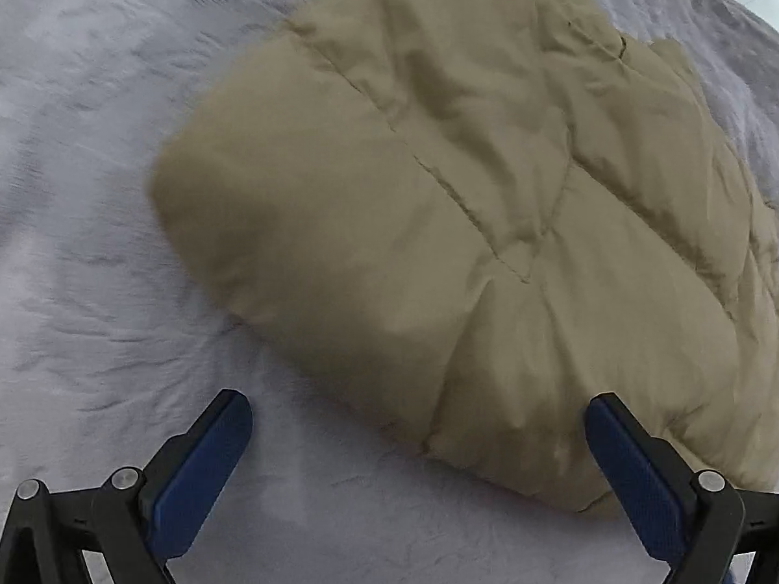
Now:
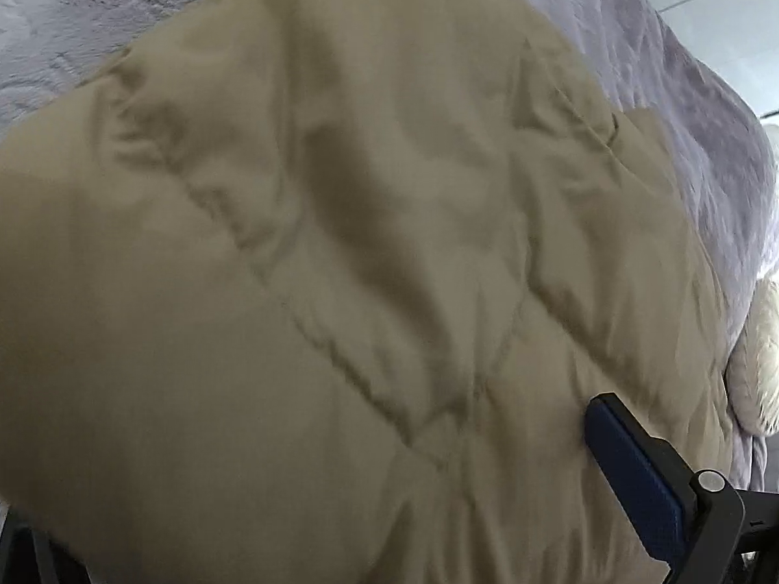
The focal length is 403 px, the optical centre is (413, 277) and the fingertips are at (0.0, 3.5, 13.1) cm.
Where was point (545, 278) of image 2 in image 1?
[584, 151]
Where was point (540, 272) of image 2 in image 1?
[579, 146]
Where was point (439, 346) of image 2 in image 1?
[509, 187]
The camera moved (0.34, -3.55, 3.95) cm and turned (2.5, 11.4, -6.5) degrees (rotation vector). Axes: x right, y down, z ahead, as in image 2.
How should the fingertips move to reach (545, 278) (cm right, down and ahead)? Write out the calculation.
Match in image 1: (584, 151)
Lens distortion: too large to triangulate
Depth: about 11.6 cm
Right of the camera = (x - centre x) * depth / focal length = (545 - 413) * 11.6 / 403 = 3.8 cm
Down from the camera = (y - centre y) * depth / focal length = (278 - 277) * 11.6 / 403 = 0.0 cm
Offset = (right, down, depth) - fingertips = (3.8, 0.0, 11.6) - (0.0, 3.5, 13.1) = (3.8, -3.5, -1.5) cm
Between the fingers? no
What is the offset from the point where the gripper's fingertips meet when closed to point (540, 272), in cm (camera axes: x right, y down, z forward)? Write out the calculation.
Match in image 1: (579, 146)
Lens distortion: too large to triangulate
Depth: about 11.6 cm
Right of the camera: about 3.8 cm
Down from the camera: about -0.2 cm
Offset = (right, down, depth) - fingertips = (3.8, -0.2, 11.6) - (0.0, 3.5, 13.1) = (3.8, -3.7, -1.5) cm
Between the fingers? no
